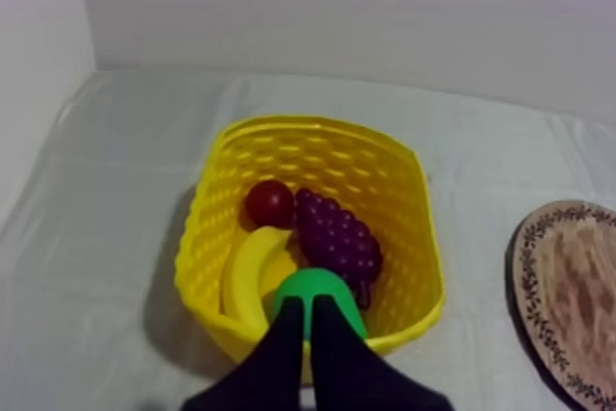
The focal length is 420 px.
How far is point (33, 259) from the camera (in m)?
0.398
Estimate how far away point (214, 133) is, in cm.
54.6
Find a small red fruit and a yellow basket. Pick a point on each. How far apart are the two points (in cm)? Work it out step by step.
Small red fruit: pixel (269, 202), depth ≈ 41.8 cm
Yellow basket: pixel (308, 131), depth ≈ 41.1 cm
Difference across the image ≈ 8.0 cm
Depth difference = 41.8 - 41.1 = 0.7 cm
Distance = √(difference across the image² + depth difference²) = √(8.0² + 0.7²) = 8.0 cm
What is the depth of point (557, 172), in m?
0.552
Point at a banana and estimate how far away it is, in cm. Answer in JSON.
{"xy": [246, 273], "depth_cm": 36.8}
